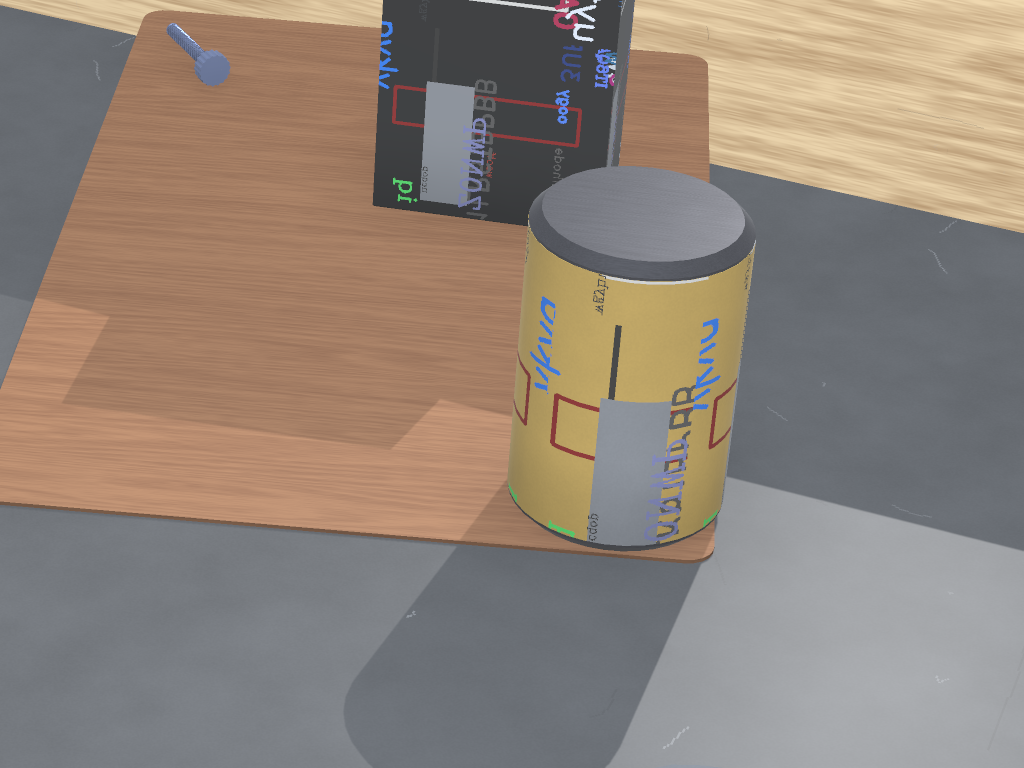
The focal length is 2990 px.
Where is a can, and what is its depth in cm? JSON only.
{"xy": [629, 356], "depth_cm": 95.3}
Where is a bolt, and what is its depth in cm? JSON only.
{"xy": [206, 61], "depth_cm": 127.2}
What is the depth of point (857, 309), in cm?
115.3
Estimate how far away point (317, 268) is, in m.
1.149
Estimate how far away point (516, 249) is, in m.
1.173
